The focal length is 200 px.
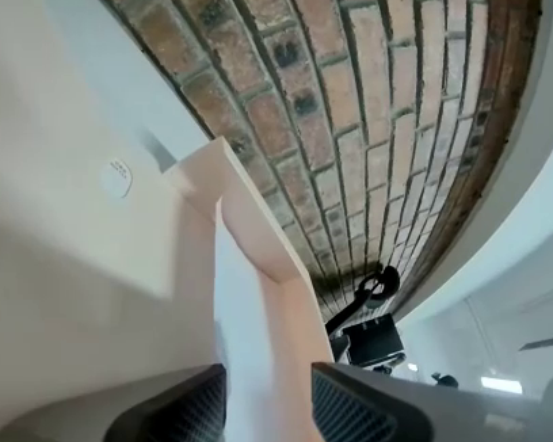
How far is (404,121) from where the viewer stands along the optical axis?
0.344m

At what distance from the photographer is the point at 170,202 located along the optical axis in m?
0.142

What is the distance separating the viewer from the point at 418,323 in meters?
2.880

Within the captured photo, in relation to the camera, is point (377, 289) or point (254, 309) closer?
point (254, 309)

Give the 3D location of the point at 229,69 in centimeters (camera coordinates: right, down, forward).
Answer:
(-5.7, -19.7, 23.9)

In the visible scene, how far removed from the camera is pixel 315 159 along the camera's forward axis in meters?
0.375

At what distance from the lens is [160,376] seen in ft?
0.233

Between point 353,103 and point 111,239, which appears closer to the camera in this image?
point 111,239

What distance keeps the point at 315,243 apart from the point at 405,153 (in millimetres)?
323

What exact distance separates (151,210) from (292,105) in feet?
0.854

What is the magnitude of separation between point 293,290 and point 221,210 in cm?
13.5

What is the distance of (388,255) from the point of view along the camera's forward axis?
0.765 metres

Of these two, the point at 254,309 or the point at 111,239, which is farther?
the point at 254,309

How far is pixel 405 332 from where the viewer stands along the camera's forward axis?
2.929 metres

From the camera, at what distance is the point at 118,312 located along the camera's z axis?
0.070 meters

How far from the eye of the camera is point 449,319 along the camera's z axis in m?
2.602

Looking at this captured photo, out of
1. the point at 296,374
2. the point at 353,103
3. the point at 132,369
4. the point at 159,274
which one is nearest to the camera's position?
the point at 132,369

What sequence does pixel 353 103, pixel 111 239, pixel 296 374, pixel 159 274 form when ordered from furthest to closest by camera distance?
pixel 353 103 > pixel 296 374 > pixel 159 274 > pixel 111 239

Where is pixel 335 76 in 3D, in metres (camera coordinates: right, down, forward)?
(0.085, -0.211, 0.272)

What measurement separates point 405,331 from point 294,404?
396.6cm

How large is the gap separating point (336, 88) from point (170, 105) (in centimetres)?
23.0

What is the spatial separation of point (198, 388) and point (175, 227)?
108 mm

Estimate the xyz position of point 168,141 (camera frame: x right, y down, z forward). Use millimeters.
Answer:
(-100, -78, 179)
